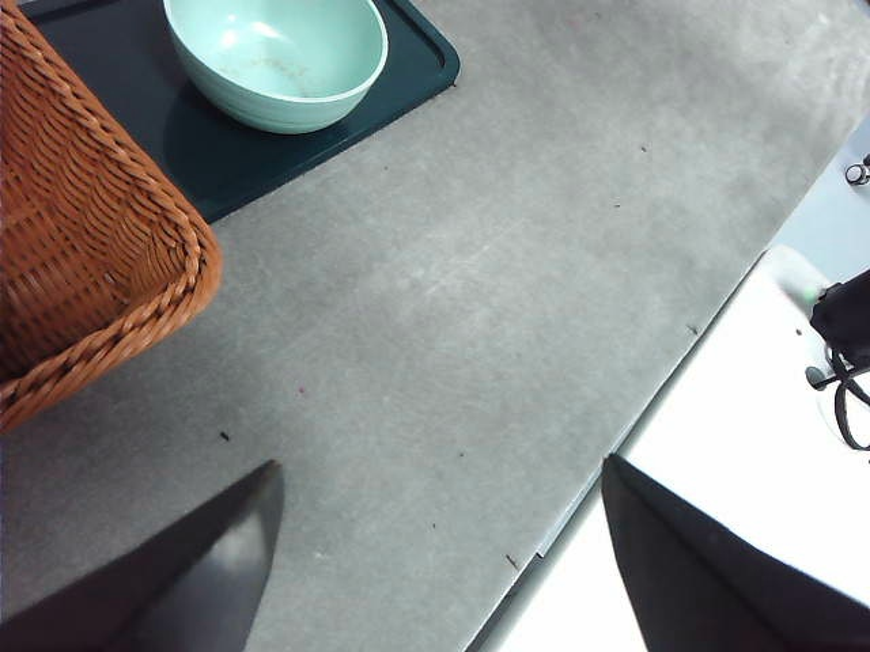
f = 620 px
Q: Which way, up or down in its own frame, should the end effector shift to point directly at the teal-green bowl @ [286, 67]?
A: up
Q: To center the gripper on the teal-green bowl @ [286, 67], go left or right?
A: left
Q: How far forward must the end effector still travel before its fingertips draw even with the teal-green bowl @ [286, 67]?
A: 32.8 cm
